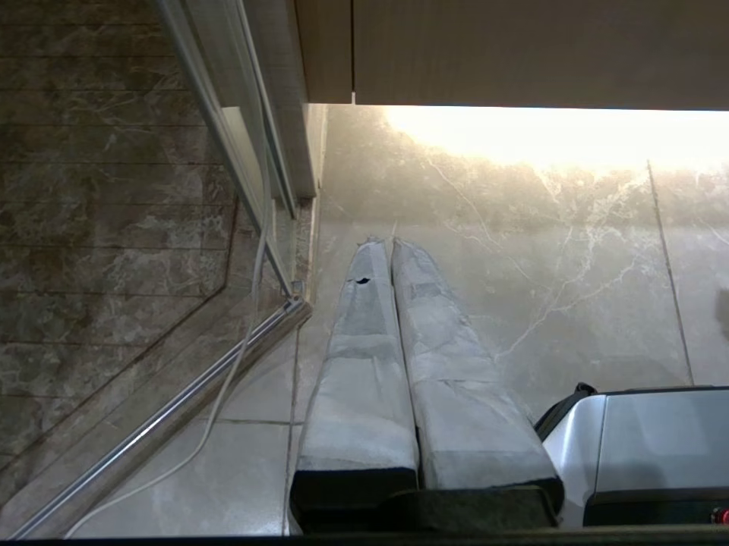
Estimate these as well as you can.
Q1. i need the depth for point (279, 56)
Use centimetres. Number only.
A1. 49.4

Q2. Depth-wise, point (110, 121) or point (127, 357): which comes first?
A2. point (127, 357)

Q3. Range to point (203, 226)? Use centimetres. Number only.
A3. 75.9

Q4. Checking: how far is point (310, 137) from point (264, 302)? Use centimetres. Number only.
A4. 24.2

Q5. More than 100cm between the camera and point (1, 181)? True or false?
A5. false

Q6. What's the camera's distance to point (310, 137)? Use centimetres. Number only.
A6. 66.6

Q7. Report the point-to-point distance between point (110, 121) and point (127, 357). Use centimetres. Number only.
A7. 41.9

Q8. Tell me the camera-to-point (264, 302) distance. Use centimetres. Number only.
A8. 70.5

